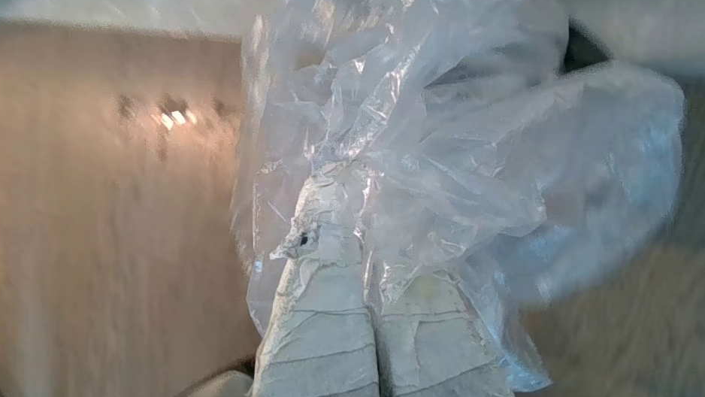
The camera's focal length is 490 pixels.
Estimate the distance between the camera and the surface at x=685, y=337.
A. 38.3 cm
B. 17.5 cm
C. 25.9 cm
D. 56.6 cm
D.
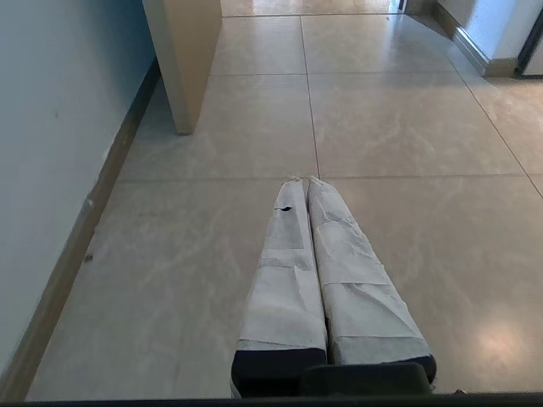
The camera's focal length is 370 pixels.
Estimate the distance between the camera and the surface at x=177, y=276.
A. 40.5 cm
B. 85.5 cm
B.
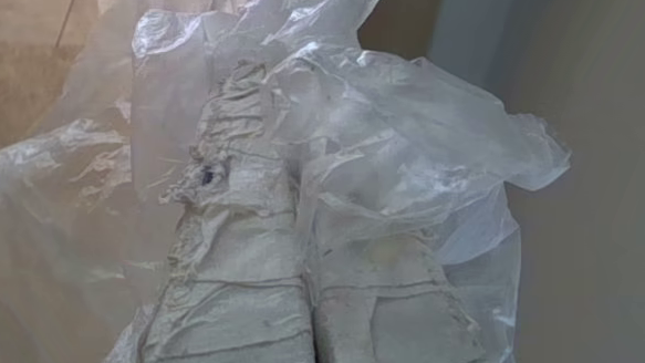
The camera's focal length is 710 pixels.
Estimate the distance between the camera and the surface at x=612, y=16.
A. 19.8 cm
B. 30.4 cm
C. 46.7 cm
C.
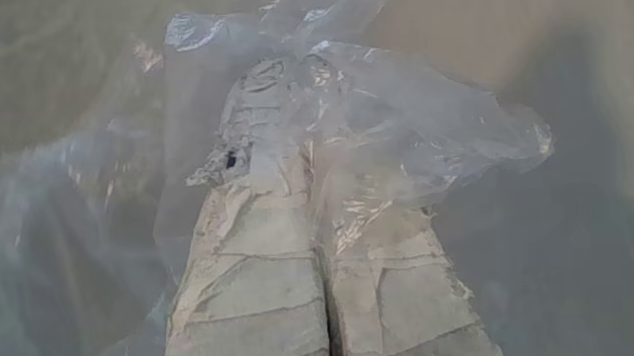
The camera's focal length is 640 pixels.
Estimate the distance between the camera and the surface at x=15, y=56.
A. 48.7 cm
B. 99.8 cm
B.
